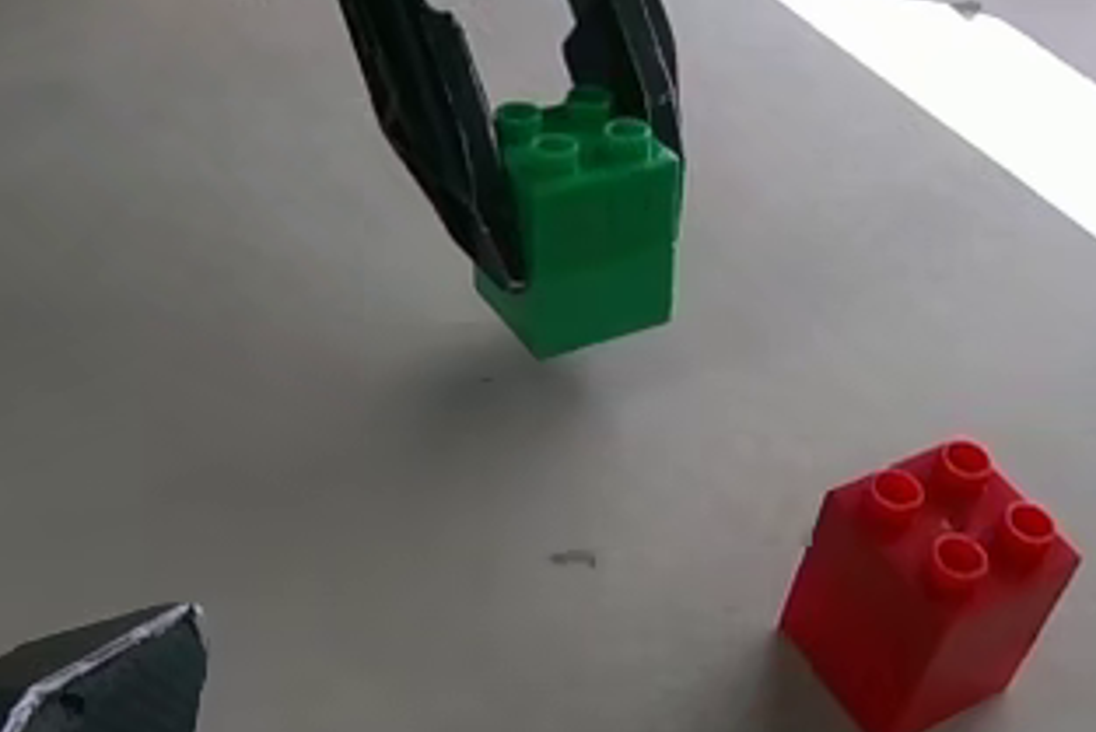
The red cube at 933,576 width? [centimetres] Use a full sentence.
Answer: In reality, the red cube at 933,576 is 4.5 centimetres wide.
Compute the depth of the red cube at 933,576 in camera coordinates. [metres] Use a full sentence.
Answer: The distance between the lens and the red cube at 933,576 is 0.204 metres.
